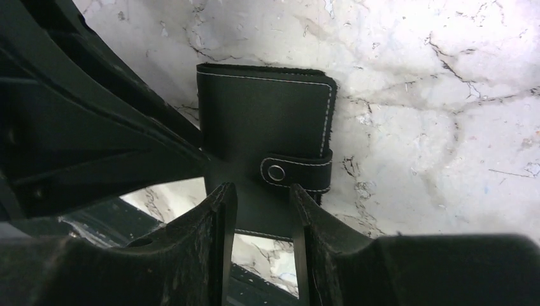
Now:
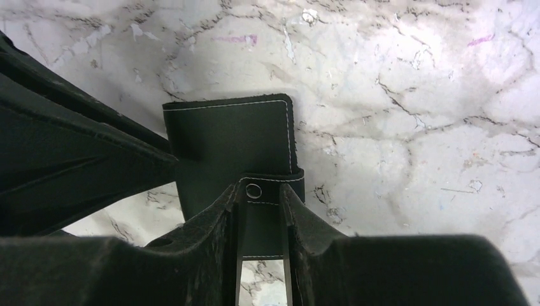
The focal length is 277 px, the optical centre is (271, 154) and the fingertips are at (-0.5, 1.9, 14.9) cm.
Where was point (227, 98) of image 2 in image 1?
[262, 63]
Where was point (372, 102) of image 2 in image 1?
[418, 66]
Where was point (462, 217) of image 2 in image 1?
[510, 204]
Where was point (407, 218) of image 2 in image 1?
[444, 200]
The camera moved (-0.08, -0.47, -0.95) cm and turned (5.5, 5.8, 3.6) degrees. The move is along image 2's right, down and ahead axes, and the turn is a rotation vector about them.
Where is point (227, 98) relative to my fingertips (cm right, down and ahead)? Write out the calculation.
Same point in image 1: (262, 63)
Lens distortion: small
Corrected for the turn = (262, 63) rotated by (-5.5, -5.8, -3.6) degrees = (230, 93)
Parallax in y = 93 - 98 = -5 px, too small to triangulate
Depth ≈ 16.4 cm
Right of the camera = (x - centre x) · depth / focal length = (227 - 271) · 16.4 / 277 = -2.6 cm
Down from the camera = (y - centre y) · depth / focal length = (98 - 154) · 16.4 / 277 = -3.3 cm
From the fingertips = (right, down, depth) - fingertips = (-2.6, -3.3, 16.4) - (-0.5, 1.9, 14.9) = (-2.1, -5.2, 1.5) cm
Would closing now pinch that exact spot? no
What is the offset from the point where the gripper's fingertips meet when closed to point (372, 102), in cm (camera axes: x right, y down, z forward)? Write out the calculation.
Same point in image 1: (418, 66)
Lens distortion: small
Corrected for the turn = (418, 66) rotated by (-5.5, -5.8, -3.6) degrees = (376, 90)
Parallax in y = 90 - 102 = -12 px
Pixels from centre = 90 - 154 = -64 px
Depth = (focal length · move down - pixels from centre · move ahead) / parallax = (277 · (-0.47) - (-64) · (-0.95)) / (-12) = (-130.19 - 60.8) / (-12) = -190.99 / (-12) = 15.9 cm
Right of the camera = (x - centre x) · depth / focal length = (372 - 271) · 15.9 / 277 = 5.8 cm
Down from the camera = (y - centre y) · depth / focal length = (102 - 154) · 15.9 / 277 = -3.0 cm
From the fingertips = (right, down, depth) - fingertips = (5.8, -3.0, 15.9) - (-0.5, 1.9, 14.9) = (6.3, -4.9, 1.0) cm
Would closing now pinch that exact spot? no
